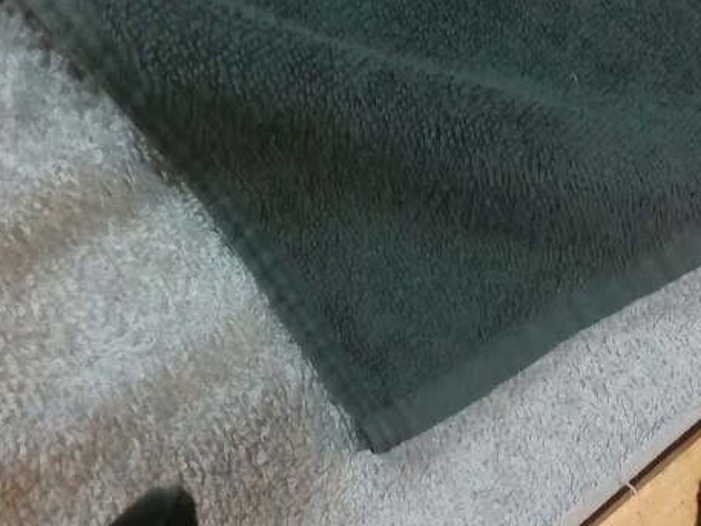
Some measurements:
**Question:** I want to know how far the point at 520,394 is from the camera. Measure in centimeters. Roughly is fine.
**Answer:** 25 centimeters

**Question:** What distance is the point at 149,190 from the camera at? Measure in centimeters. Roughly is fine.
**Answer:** 23 centimeters

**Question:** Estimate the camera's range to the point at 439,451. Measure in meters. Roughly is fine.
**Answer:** 0.25 meters

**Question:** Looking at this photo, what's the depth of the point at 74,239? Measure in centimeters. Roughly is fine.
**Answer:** 22 centimeters

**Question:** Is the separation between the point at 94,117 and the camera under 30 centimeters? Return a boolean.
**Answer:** true

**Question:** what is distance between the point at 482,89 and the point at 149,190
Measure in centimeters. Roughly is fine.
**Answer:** 9 centimeters

